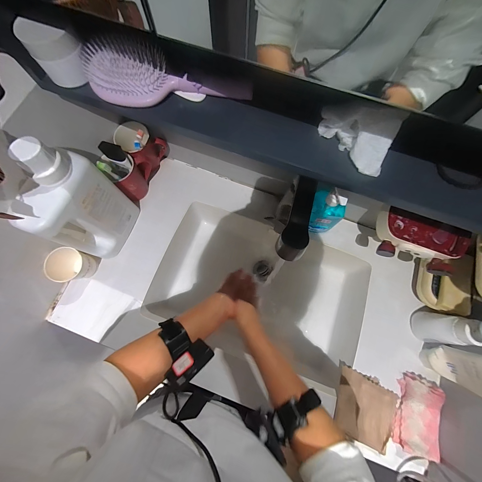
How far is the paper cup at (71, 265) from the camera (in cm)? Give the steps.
Edge pixels: (43, 265), (99, 264)
Real size parallel to the image plane ≈ 13.1 cm
Apparent size = √((99 - 43)² + (265 - 264)²) = 56 px
Focal length ≈ 230 px
Distance = focal length · real size / apparent size = 230 · 13.1 / 56 = 53.8 cm
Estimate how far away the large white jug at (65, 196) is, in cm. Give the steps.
Edge pixels: (10, 158), (135, 204)
Real size parallel to the image plane ≈ 27.2 cm
Apparent size = √((135 - 10)² + (204 - 158)²) = 133 px
Distance = focal length · real size / apparent size = 230 · 27.2 / 133 = 47.0 cm
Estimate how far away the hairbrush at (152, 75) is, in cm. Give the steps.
Edge pixels: (81, 60), (251, 100)
Real size parallel to the image plane ≈ 23.5 cm
Apparent size = √((251 - 81)² + (100 - 60)²) = 175 px
Distance = focal length · real size / apparent size = 230 · 23.5 / 175 = 30.9 cm
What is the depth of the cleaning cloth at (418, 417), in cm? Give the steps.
Edge pixels: (422, 377), (415, 455)
Real size parallel to the image plane ≈ 16.8 cm
Apparent size = √((422 - 415)² + (455 - 377)²) = 78 px
Distance = focal length · real size / apparent size = 230 · 16.8 / 78 = 49.5 cm
